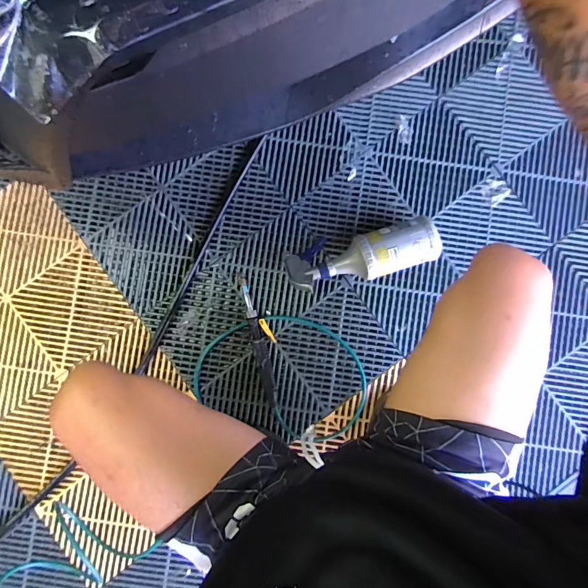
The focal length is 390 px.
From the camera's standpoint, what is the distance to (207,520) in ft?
1.498

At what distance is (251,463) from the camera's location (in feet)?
1.665

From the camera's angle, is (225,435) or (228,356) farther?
(228,356)

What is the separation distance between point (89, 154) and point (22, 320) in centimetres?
48.4

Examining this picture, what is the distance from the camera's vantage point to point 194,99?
0.488m

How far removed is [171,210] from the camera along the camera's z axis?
0.819 meters

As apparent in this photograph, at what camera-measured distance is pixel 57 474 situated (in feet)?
2.552

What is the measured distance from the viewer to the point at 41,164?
395 mm

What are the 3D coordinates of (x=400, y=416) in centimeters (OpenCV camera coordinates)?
(14.5, 16.7, 52.9)

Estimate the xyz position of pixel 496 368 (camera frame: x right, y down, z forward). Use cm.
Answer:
(25.2, 9.3, 48.3)

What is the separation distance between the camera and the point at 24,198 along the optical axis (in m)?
0.812

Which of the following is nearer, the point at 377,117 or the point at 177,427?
the point at 177,427

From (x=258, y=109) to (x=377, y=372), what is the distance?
54.5cm

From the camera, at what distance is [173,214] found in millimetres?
817

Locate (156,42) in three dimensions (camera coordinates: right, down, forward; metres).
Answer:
(-0.085, -0.155, 0.239)

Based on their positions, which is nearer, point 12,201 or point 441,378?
point 441,378

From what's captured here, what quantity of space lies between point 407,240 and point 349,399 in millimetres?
341

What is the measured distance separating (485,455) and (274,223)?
1.839ft

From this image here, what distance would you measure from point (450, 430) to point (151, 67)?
1.615 feet

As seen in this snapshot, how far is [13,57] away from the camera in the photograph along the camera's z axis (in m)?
0.238

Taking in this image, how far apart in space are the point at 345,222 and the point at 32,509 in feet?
2.783
